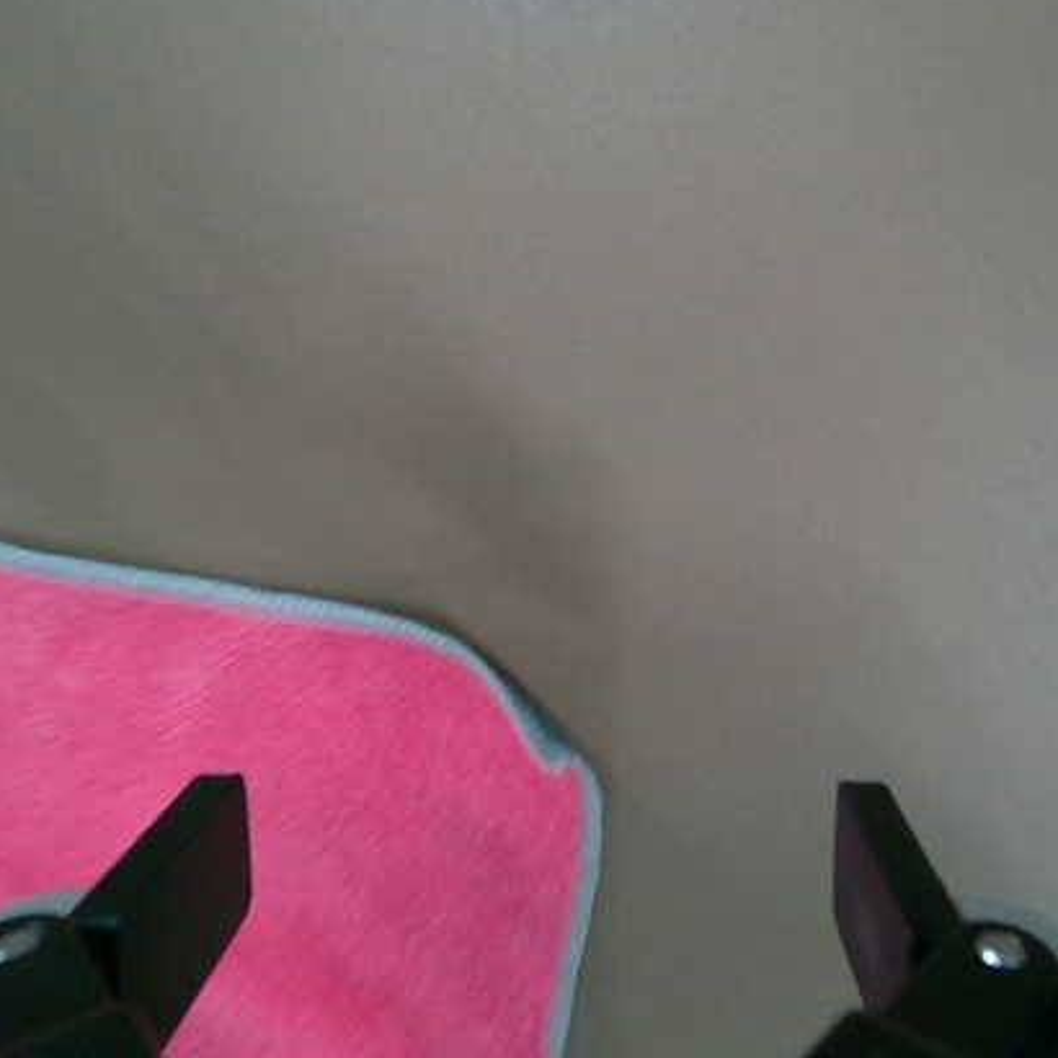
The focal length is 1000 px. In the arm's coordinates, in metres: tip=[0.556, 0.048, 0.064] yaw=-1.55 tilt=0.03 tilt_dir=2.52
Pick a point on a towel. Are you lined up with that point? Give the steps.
Towel: pixel (1, 708)
Going straight down, the gripper lands at: (571, 671)
Error right in the picture: about -0.129 m
Error up in the picture: about -0.007 m
Picture right, in the arm's axes = (cos(yaw), sin(yaw)) = (cos(-1.55), sin(-1.55)) = (0.021, -1.000)
Picture up, in the arm's axes = (-sin(yaw), cos(yaw)) = (1.000, 0.021)
Move = error right * picture right + error up * picture up = -0.129 * (0.021, -1.000) + (-0.007) * (1.000, 0.021) = (-0.010, 0.129) m
Target = tip + move = (0.556, 0.048) + (-0.010, 0.129) = (0.546, 0.177) m
Length of the move = sqrt((-0.010)^2 + 0.129^2) = 0.129 m
Lined up (within 0.02 m)? 0.129 >= 0.02, so no
